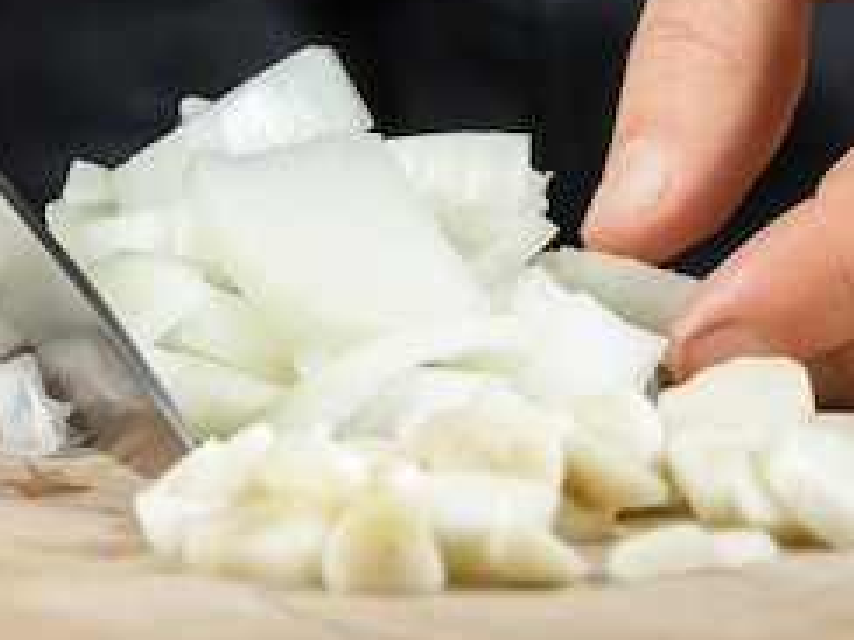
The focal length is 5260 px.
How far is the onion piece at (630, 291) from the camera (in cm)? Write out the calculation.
Endpoints: (541, 260), (683, 307)
Physical size ≈ 2.1 cm
Size in the image = √((683 − 541)² + (307 − 260)²) = 150 px
Depth = focal length × physical size ÷ size in the image = 5260 × 2.1 ÷ 150 = 73.6 cm
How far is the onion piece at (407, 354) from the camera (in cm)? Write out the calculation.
Endpoints: (274, 423), (528, 324)
Physical size ≈ 3.6 cm
Size in the image = √((528 − 274)² + (423 − 324)²) = 273 px
Depth = focal length × physical size ÷ size in the image = 5260 × 3.6 ÷ 273 = 69.4 cm
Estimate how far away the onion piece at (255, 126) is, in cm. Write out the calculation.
Endpoints: (113, 174), (354, 83)
Physical size ≈ 3.7 cm
Size in the image = √((354 − 113)² + (174 − 83)²) = 258 px
Depth = focal length × physical size ÷ size in the image = 5260 × 3.7 ÷ 258 = 75.4 cm
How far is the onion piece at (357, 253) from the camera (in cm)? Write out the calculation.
Endpoints: (191, 169), (487, 310)
Physical size ≈ 4.4 cm
Size in the image = √((487 − 191)² + (310 − 169)²) = 328 px
Depth = focal length × physical size ÷ size in the image = 5260 × 4.4 ÷ 328 = 70.6 cm
